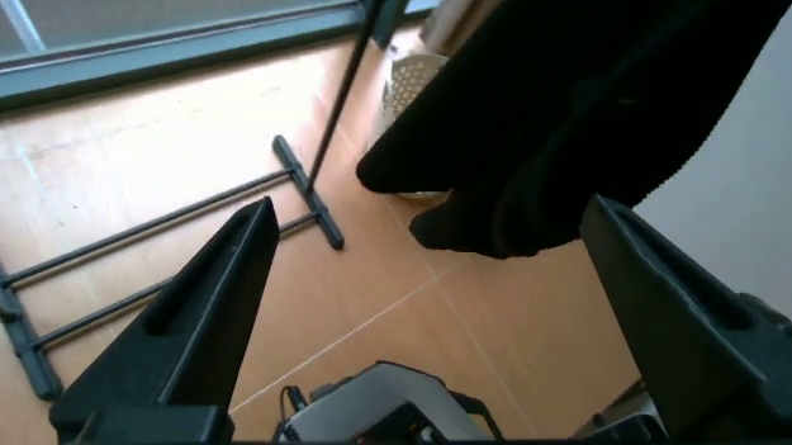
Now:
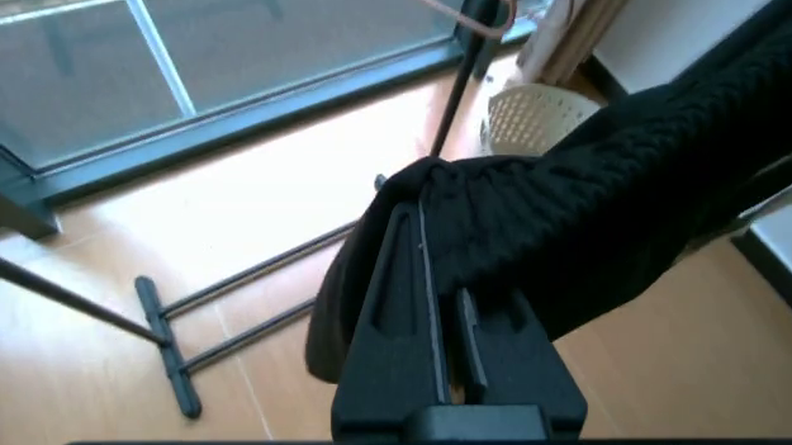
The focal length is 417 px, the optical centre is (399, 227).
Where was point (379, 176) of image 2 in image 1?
[278, 138]
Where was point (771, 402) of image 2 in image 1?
[619, 348]
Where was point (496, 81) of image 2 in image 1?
[399, 51]
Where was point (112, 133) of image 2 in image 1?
out of view
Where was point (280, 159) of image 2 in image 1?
[163, 112]
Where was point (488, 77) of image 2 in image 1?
[392, 47]
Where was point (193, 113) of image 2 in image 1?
[41, 49]
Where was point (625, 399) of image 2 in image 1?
[508, 354]
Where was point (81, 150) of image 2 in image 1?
out of view
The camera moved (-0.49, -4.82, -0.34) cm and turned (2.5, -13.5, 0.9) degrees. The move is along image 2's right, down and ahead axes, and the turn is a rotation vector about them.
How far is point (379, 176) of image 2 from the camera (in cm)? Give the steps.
Same point in image 1: (278, 138)
Lens distortion: small
Without the rotation = (278, 138) rotated by (-2.5, 13.5, -0.9) degrees = (379, 161)
Disparity in y = 161 − 176 = -15 px
Pixels from centre = 161 − 227 = -66 px
Depth = (focal length × move down − pixels from centre × move ahead) / disparity = (417 × (-4.82) − (-66) × (-0.34)) / (-15) = (-2009.94 − 22.44) / (-15) = -2032.38 / (-15) = 135.5 cm
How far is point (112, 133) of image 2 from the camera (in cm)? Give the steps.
Same point in image 1: out of view, so can't triangulate
Depth ≈ 114.8 cm
